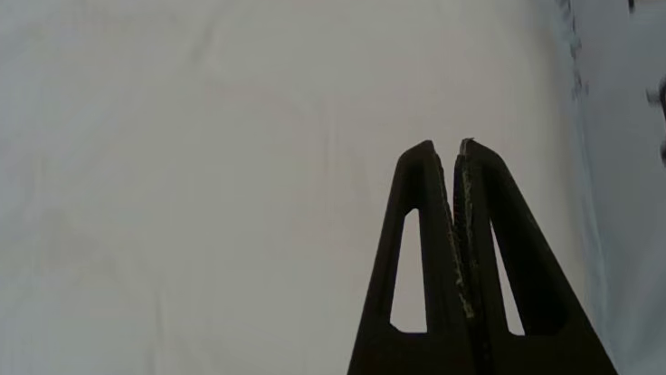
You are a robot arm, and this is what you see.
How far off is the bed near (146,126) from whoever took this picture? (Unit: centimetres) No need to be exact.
It's about 58 cm away.
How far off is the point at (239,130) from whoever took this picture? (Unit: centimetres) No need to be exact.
It's about 55 cm away.
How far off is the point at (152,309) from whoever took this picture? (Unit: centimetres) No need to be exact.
It's about 50 cm away.
